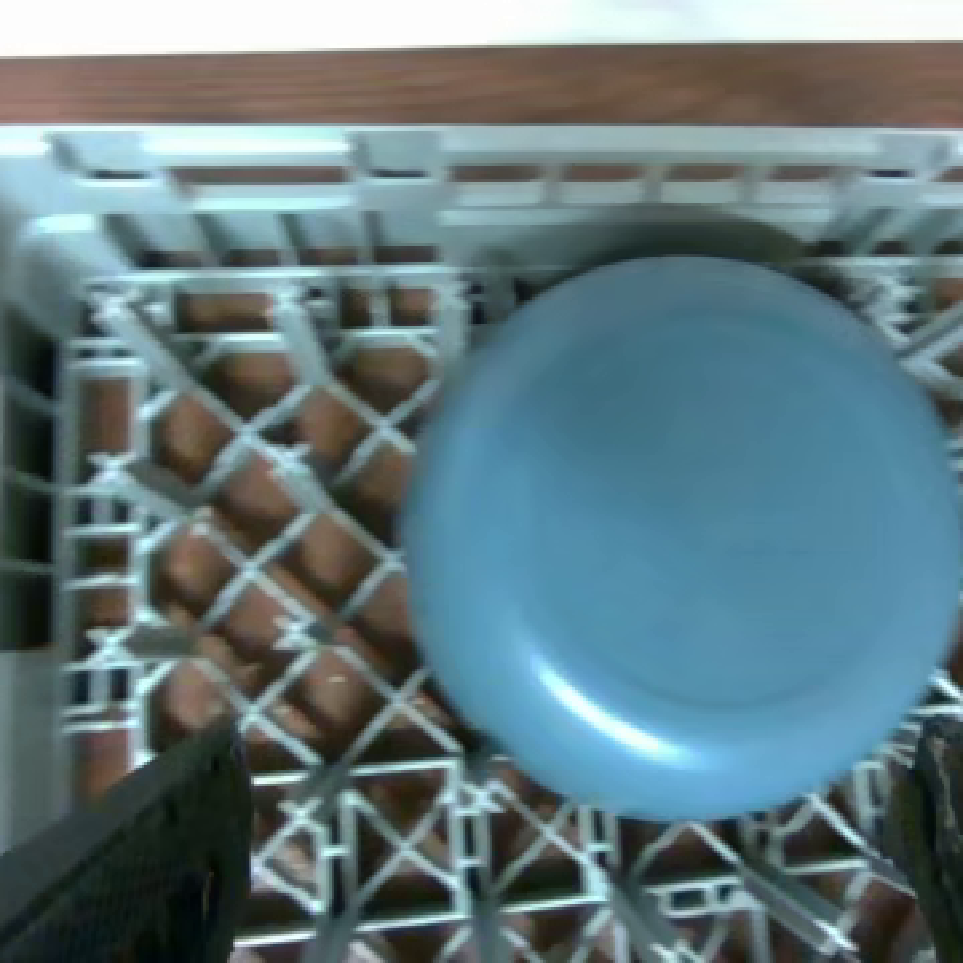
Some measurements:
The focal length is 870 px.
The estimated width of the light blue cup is 7.0 inches.
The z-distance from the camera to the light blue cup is 10.3 inches.
